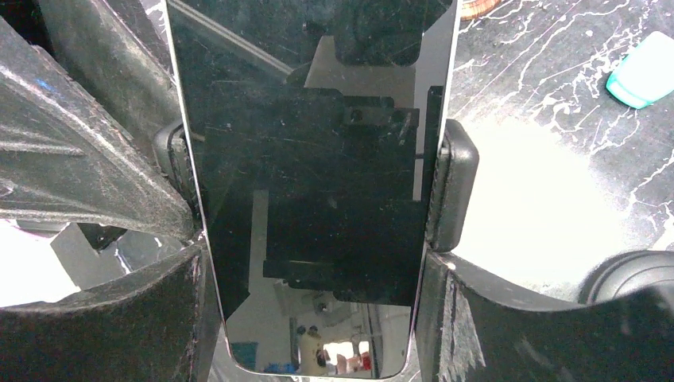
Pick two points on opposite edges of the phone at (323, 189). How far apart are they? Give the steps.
Actual size ≈ 6.7 cm
Edges: (197, 189), (430, 189)
Size in pixels = 430 - 197 = 233 px
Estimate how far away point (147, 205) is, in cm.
9.8
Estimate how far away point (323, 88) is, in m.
0.086
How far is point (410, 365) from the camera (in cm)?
29.3
